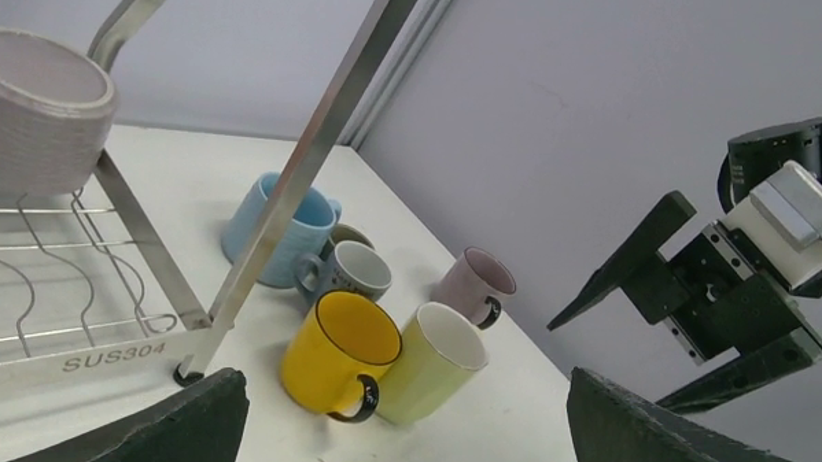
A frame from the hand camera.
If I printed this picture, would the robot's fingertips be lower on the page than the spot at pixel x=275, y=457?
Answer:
no
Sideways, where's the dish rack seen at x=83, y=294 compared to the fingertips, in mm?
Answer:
left: 271 millimetres
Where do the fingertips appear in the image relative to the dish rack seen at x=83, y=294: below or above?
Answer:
below
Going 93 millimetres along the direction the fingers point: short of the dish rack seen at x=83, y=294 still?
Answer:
yes
